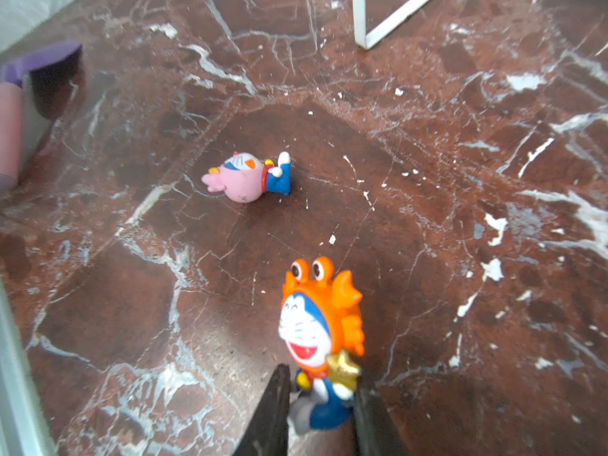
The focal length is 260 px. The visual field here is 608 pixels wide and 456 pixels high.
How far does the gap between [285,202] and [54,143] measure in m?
0.247

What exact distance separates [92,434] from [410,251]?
19.3 centimetres

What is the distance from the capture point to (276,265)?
15.3 cm

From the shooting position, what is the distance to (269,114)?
0.669 ft

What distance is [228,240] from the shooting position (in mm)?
168

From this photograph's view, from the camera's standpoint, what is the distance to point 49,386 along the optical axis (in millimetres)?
159

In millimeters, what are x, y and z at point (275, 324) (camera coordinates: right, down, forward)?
(-15, 49, 140)

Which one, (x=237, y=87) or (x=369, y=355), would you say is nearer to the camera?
(x=369, y=355)

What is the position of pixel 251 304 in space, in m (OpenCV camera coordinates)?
(-0.030, 0.041, 0.148)

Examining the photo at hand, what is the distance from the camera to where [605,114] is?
140 mm

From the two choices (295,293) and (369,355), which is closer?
(295,293)

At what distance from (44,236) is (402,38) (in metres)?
0.316

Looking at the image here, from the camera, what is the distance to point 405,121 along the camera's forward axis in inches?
6.72

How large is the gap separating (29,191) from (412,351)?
324 mm

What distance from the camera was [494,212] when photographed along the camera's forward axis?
0.134 metres

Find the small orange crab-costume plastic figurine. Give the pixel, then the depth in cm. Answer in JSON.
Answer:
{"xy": [319, 312], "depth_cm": 7.8}

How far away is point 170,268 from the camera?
6.72 inches

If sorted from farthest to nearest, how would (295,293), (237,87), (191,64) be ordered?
1. (191,64)
2. (237,87)
3. (295,293)
